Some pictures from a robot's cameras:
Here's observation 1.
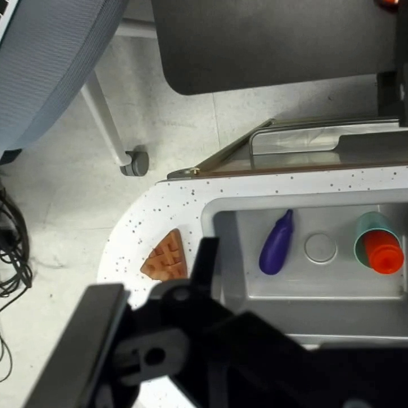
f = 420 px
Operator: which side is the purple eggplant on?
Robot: Right
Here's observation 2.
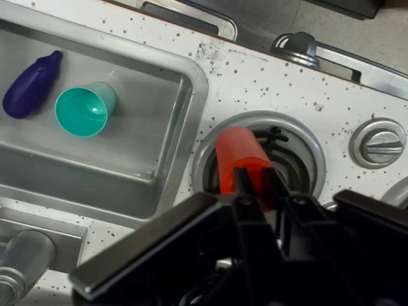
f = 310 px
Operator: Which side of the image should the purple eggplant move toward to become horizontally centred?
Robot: Right
